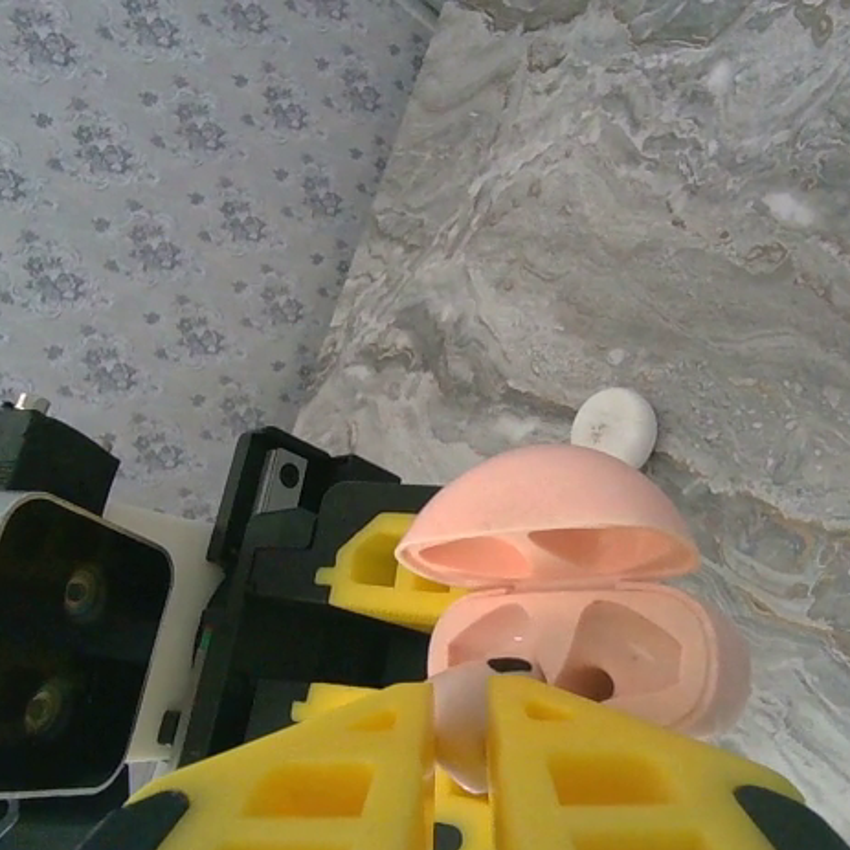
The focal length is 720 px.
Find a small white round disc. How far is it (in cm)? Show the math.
Pixel: (614, 423)
Edges: (580, 408), (655, 437)
Span in the image = sqrt((655 - 580)^2 + (437 - 408)^2) = 80 px
Physical span ≈ 4.4 cm
Depth = focal length * physical span / span in the image = 720 * 4.4 / 80 = 39.6 cm
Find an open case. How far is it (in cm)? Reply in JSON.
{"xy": [599, 625], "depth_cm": 10.5}
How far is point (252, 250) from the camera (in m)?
0.69
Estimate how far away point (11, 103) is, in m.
0.56
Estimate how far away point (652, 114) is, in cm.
44.2
